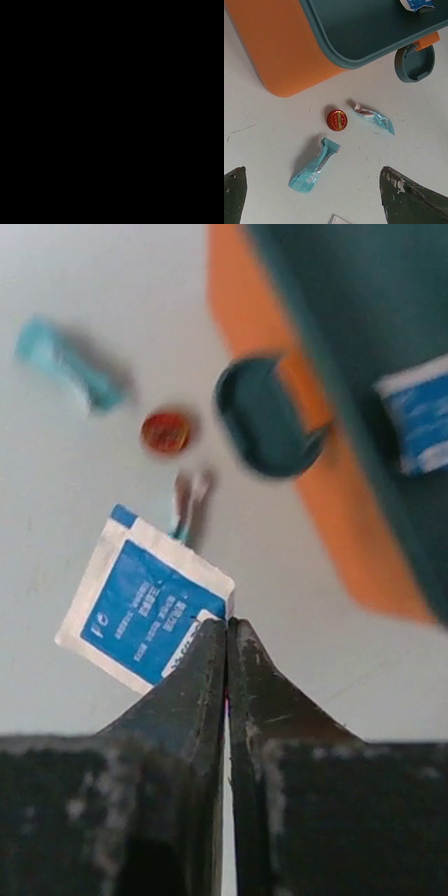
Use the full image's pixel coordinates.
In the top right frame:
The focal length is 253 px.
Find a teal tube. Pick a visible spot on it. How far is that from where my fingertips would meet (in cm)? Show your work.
Where the fingertips would meet: pixel (312, 173), depth ~ 14.9 cm
Teal tube: pixel (313, 171), depth ~ 27.7 cm
Ahead = object depth - fingertip depth = 27.7 - 14.9 = 12.8 cm
Right of the fingertips ~ 0.1 cm
Down from the fingertips ~ 1.4 cm
Total distance = sqrt(ahead**2 + right**2 + down**2) = sqrt(12.8**2 + 0.1**2 + 1.4**2) = 12.9 cm
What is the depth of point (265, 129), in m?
0.27
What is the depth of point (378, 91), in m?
0.35
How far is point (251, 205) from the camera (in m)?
0.26
